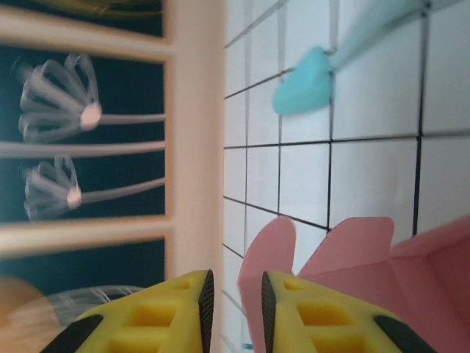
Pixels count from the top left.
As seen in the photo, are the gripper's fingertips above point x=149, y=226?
No
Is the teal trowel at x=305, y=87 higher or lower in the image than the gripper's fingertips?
Higher
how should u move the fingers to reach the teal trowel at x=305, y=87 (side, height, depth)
Right: 82 millimeters / up: 15 millimeters / forward: 287 millimeters
